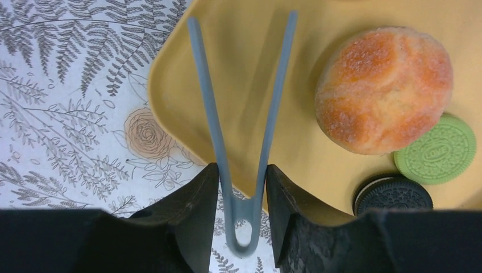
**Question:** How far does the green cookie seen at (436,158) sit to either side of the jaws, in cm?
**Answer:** About 11.8 cm to the right.

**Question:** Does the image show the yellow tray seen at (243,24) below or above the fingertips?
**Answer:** In the image, the yellow tray seen at (243,24) is above the fingertips.

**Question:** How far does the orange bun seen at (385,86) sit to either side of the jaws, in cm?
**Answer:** About 6.8 cm to the right.

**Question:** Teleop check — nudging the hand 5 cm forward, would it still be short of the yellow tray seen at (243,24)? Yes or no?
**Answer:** yes

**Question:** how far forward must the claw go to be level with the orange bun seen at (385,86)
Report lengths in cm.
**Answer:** 1.1 cm.

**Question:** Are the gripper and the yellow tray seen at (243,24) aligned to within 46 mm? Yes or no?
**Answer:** no

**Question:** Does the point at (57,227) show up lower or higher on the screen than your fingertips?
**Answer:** In the picture, the point at (57,227) appears lower than the fingertips.

